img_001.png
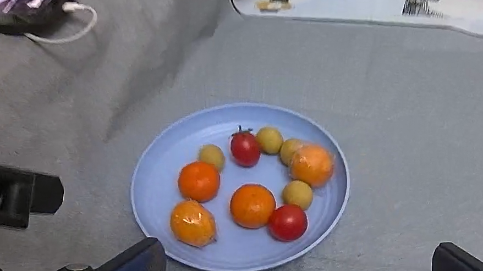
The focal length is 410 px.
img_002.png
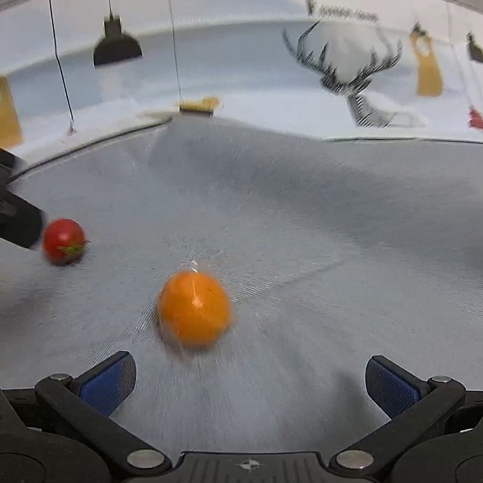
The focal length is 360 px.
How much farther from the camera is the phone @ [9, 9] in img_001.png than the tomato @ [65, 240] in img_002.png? 12.1 centimetres
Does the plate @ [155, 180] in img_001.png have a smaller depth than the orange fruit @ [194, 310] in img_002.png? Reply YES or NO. NO
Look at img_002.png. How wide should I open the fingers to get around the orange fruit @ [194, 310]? approx. 3.8 centimetres
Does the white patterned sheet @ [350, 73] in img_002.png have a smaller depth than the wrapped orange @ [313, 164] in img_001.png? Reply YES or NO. NO
